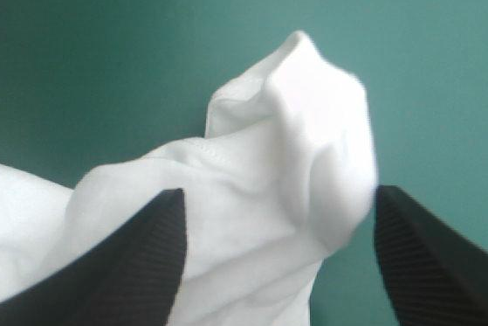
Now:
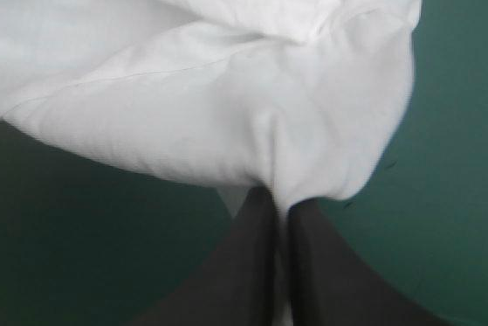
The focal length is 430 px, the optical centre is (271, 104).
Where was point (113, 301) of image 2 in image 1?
out of view
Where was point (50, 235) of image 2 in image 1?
out of view
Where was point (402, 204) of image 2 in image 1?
out of view
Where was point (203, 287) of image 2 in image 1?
on the gripper
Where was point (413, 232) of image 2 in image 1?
out of view
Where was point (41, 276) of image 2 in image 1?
out of view
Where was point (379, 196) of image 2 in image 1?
out of view
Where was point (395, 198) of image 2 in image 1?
out of view
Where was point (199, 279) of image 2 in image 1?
on the gripper
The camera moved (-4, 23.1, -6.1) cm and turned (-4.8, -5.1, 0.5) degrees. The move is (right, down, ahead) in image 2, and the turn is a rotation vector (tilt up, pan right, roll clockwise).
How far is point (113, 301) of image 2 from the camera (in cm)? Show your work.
In image 1: out of view, so can't triangulate
Estimated depth ≈ 26.0 cm
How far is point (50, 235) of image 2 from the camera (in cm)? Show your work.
In image 1: out of view, so can't triangulate
Estimated depth ≈ 25.9 cm
